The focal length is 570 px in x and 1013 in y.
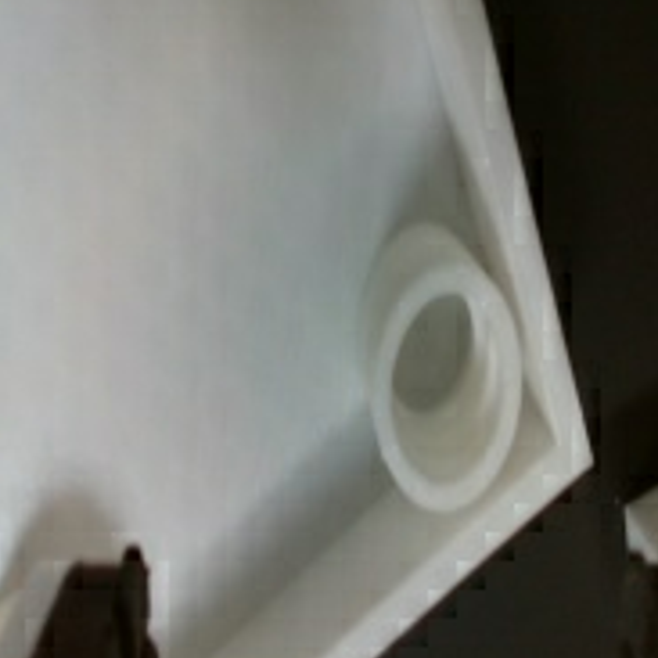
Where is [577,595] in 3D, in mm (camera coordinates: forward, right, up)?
(170, 74, -45)

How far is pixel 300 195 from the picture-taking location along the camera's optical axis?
140mm

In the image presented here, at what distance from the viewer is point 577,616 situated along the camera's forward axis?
6.75 inches

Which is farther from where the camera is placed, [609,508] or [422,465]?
[609,508]

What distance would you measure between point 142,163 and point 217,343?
0.099ft

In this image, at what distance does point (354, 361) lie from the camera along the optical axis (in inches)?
5.86

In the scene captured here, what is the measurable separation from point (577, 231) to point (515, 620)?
0.067 meters

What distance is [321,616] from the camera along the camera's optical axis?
0.461 ft

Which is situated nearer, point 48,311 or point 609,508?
point 48,311

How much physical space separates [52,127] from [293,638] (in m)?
0.089

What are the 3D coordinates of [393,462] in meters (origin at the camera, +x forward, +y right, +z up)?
(0.129, 0.015, -0.017)

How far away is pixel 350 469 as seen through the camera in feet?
0.503

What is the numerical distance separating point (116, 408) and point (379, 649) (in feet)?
0.238

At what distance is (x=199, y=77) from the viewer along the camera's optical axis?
5.25 inches

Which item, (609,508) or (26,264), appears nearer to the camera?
(26,264)

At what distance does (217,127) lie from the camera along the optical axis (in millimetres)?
136

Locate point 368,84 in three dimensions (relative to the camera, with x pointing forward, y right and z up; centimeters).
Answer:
(13.7, 1.0, 3.4)

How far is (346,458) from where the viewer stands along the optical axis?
0.501ft

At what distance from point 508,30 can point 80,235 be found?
108mm

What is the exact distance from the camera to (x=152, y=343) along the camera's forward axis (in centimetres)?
14.3

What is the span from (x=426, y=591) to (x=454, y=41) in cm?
7.2
